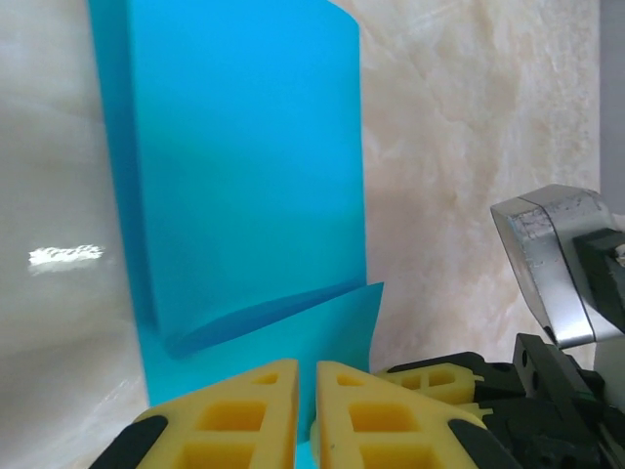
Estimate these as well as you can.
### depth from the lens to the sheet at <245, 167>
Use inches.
5.2

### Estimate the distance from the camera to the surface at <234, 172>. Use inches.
5.1

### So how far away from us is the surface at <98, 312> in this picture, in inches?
4.0

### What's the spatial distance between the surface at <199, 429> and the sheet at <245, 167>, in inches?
3.5

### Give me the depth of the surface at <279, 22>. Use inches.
5.5

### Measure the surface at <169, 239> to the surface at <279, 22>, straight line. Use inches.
3.5

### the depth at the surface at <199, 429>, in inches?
2.5

